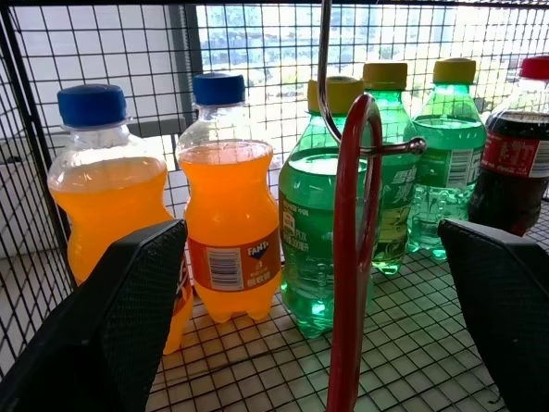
<question>What's the depth of the point at (97, 245) in this frame?</question>
<answer>approximately 19.2 cm</answer>
<question>Depth of the point at (339, 196) from the viewer?</question>
<answer>approximately 8.4 cm</answer>
<question>Please tell me the depth of the point at (109, 118) as seen from the camera.</question>
<answer>approximately 18.1 cm</answer>
